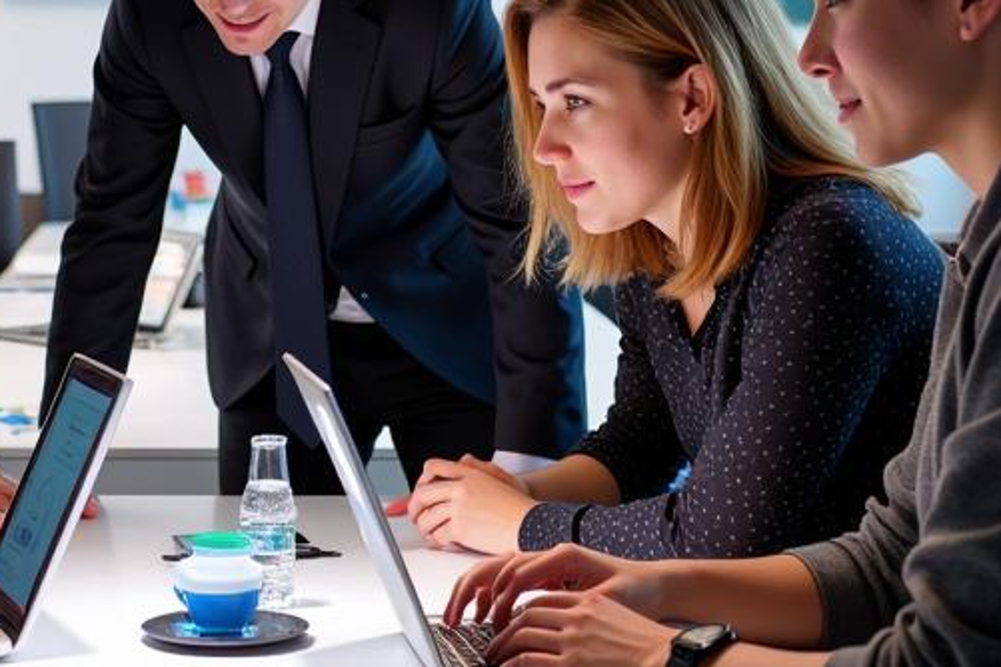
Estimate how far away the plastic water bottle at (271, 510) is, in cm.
223.2
